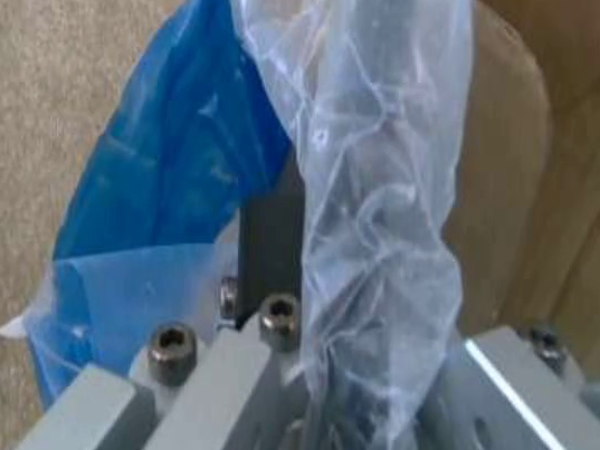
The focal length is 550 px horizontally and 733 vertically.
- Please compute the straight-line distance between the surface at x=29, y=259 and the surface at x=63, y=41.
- 0.147 m
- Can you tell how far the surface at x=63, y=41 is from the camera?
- 0.448 m
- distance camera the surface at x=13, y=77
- 0.430 m
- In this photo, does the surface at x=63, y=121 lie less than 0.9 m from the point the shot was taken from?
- yes
